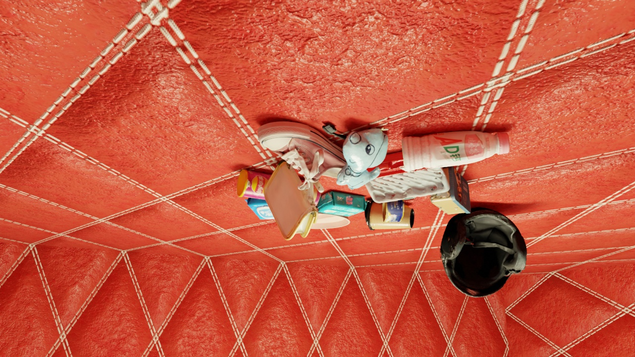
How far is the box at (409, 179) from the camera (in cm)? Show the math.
Edges: (365, 186), (445, 173)
Physical span across the view ≈ 18.7 cm
Span in the image = √((445 - 365)² + (186 - 173)²) = 81 px
Focal length ≈ 460 px
Distance = focal length × physical span / span in the image = 460 × 18.7 / 81 = 106.2 cm
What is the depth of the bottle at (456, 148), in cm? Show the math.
Edges: (402, 154), (509, 142)
Physical span across the view ≈ 20.8 cm
Span in the image = √((509 - 402)² + (154 - 142)²) = 108 px
Distance = focal length × physical span / span in the image = 460 × 20.8 / 108 = 88.6 cm
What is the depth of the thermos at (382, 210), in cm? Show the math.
Edges: (365, 215), (414, 214)
Physical span across the view ≈ 14.8 cm
Span in the image = √((414 - 365)² + (215 - 214)²) = 49 px
Distance = focal length × physical span / span in the image = 460 × 14.8 / 49 = 138.9 cm
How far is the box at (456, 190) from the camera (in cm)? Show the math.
Edges: (450, 166), (450, 214)
Physical span across the view ≈ 11.9 cm
Span in the image = 214 - 166 = 48 px
Distance = focal length × physical span / span in the image = 460 × 11.9 / 48 = 114.0 cm
